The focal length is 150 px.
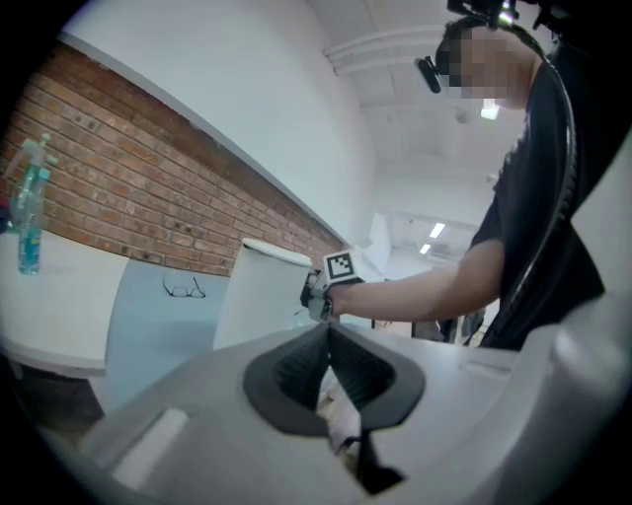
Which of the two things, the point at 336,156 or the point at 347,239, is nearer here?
the point at 336,156

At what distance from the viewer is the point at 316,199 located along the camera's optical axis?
1.217 meters

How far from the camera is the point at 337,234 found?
1712mm

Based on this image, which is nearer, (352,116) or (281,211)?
(281,211)

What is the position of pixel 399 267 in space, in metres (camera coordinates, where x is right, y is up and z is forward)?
(3.175, -0.746, 5.543)

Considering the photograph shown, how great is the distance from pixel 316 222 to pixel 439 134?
6.974 feet

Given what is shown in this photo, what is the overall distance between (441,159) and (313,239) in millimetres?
2394

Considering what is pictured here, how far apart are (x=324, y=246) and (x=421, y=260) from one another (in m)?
5.201

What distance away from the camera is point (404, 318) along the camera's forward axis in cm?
25.3

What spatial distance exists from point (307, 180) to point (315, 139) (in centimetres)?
35.3

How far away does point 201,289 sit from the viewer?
523mm

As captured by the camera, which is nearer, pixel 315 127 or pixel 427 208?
pixel 315 127

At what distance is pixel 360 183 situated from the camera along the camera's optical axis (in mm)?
1928

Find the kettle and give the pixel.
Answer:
[262, 297]

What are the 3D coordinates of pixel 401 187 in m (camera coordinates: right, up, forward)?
(1.229, 0.935, 2.003)

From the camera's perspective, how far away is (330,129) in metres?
1.135

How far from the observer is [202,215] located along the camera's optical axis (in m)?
0.649

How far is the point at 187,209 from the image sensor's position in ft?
1.881
